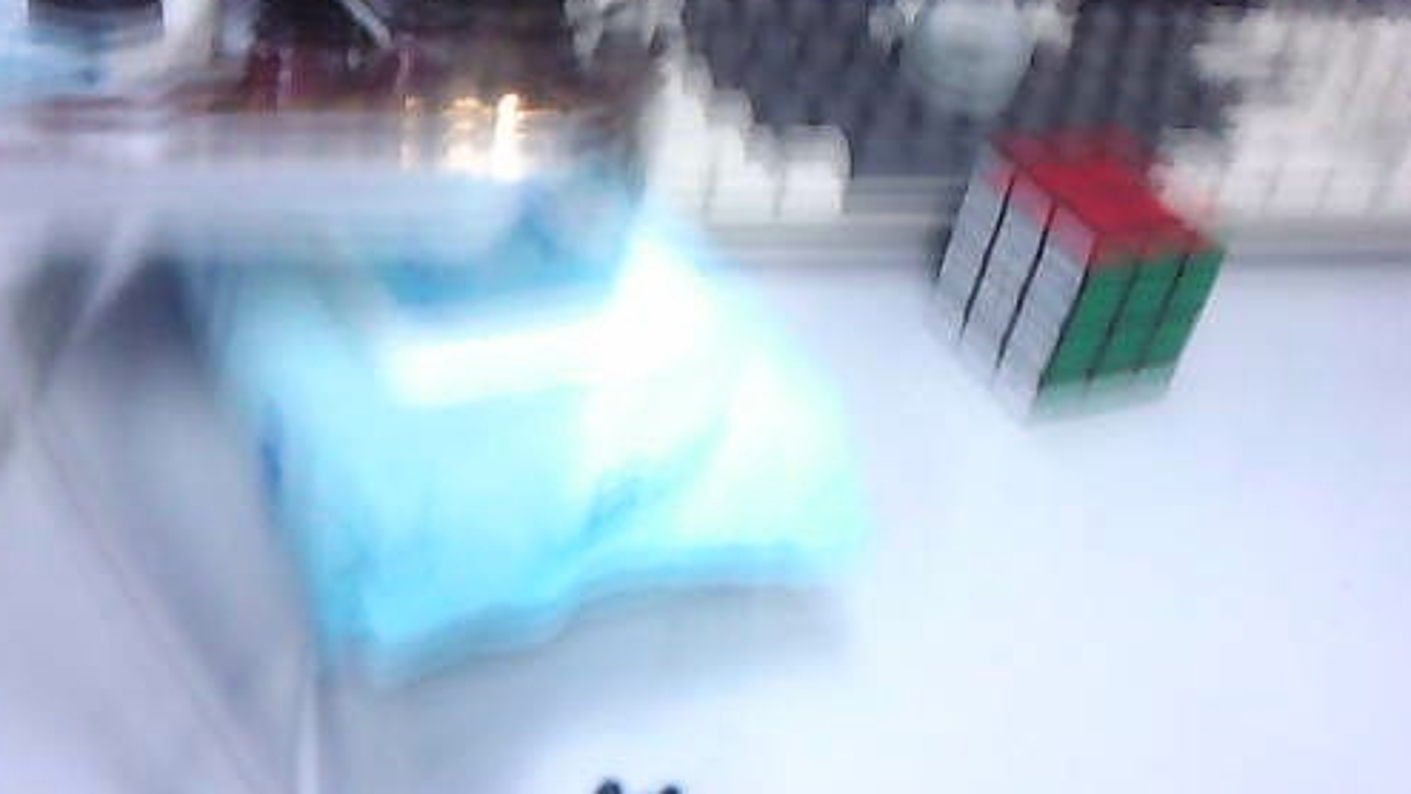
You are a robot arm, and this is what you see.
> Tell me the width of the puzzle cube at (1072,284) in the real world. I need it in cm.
About 7.6 centimetres.
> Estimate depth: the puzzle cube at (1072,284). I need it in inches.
About 14.1 inches.
